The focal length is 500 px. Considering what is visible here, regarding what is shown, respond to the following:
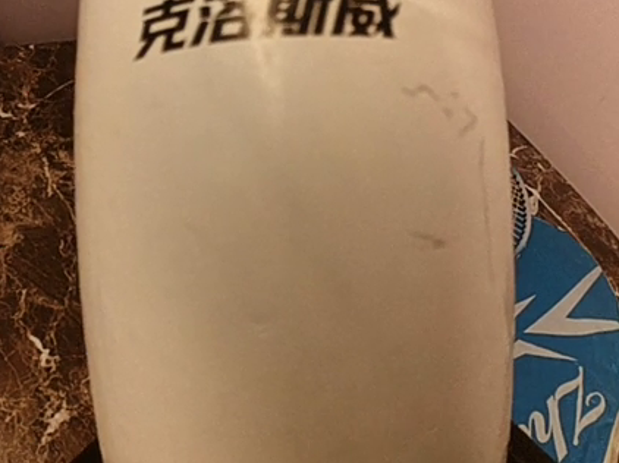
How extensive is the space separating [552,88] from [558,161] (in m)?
0.104

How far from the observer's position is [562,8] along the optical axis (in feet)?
1.913

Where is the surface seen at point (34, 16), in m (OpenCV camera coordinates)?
(-0.334, -0.252, 0.505)

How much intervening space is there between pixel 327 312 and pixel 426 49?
2.8 centimetres

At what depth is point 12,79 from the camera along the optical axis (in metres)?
0.440

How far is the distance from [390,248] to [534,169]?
2.049 feet

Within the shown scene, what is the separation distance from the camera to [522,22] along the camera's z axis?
2.114ft

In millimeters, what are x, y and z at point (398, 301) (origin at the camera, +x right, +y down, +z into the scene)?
(9, 7, 50)

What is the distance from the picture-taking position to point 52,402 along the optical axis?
26.5cm

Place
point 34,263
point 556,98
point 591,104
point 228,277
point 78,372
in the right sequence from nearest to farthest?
1. point 228,277
2. point 78,372
3. point 34,263
4. point 591,104
5. point 556,98

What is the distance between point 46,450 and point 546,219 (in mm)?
559

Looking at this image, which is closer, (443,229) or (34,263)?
(443,229)

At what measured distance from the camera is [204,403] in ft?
0.160

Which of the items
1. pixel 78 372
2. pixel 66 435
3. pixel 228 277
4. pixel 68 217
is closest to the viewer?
pixel 228 277

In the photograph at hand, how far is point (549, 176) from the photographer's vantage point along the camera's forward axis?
1.963 ft

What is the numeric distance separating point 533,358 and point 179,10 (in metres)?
0.401

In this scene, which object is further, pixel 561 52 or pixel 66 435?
pixel 561 52

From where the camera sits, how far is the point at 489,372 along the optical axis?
0.056 m

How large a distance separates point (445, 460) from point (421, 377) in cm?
1.2

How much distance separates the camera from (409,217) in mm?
49

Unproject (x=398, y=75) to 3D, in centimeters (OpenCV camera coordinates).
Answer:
(0.9, -1.5, 4.7)

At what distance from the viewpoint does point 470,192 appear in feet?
0.172

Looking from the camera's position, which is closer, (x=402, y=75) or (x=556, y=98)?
(x=402, y=75)
